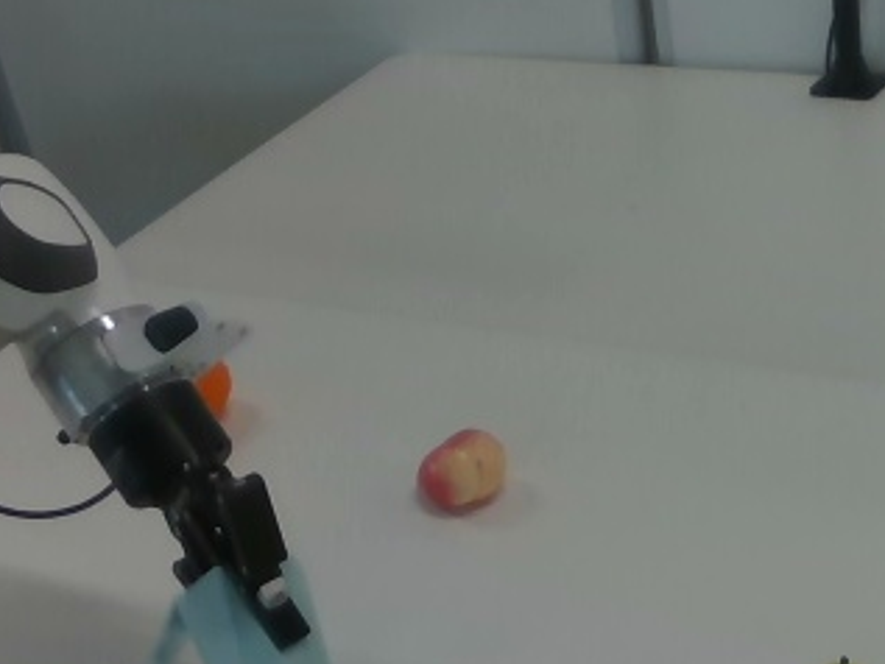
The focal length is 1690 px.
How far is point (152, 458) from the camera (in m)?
1.029
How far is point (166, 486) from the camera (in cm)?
105.1
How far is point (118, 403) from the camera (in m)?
1.042
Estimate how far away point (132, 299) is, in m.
1.063
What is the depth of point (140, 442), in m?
1.031
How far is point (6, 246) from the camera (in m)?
0.962
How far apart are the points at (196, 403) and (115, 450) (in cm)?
5.7
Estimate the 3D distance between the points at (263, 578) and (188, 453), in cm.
8.9
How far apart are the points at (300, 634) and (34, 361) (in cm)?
23.7
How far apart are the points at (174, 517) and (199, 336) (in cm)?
11.9
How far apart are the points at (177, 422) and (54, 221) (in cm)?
13.9
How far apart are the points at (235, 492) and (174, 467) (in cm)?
5.6
